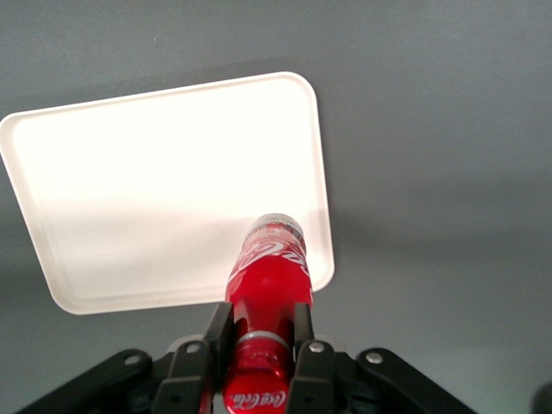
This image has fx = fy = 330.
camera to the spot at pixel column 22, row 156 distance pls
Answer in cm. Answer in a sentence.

The depth is 40 centimeters.

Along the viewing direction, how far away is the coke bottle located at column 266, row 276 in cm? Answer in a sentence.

It's about 17 centimeters away.

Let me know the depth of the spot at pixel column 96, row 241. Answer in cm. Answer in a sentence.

It's 42 centimeters away.

